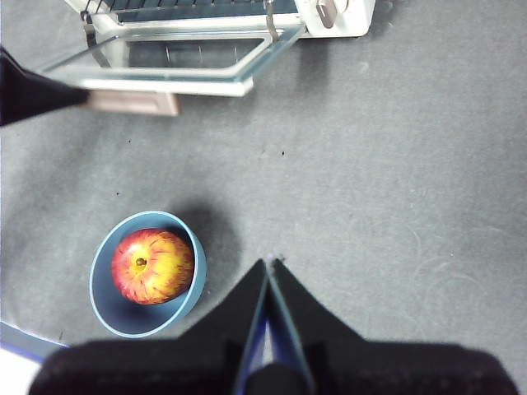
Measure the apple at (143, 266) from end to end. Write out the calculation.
Physical span ≈ 7.9 cm
Edges: (111, 266), (193, 266)
Span in the image = 193 - 111 = 82 px
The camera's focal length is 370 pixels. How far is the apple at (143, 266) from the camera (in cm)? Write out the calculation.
Distance = focal length · physical span / span in the image = 370 · 7.9 / 82 = 35.6 cm
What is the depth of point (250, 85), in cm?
27.2
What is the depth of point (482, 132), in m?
0.351
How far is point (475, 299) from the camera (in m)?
0.312
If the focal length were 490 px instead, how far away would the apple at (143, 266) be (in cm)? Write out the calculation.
Distance = focal length · physical span / span in the image = 490 · 7.9 / 82 = 47.2 cm
